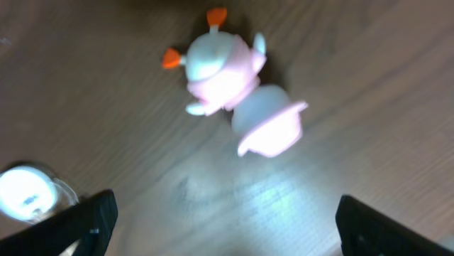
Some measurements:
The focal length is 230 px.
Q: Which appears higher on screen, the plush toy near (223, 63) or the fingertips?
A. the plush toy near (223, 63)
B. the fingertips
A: A. the plush toy near (223, 63)
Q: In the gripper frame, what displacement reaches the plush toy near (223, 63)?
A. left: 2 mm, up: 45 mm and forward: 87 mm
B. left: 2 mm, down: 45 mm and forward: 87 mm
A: A. left: 2 mm, up: 45 mm and forward: 87 mm
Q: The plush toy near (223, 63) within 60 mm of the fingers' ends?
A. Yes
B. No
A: B. No
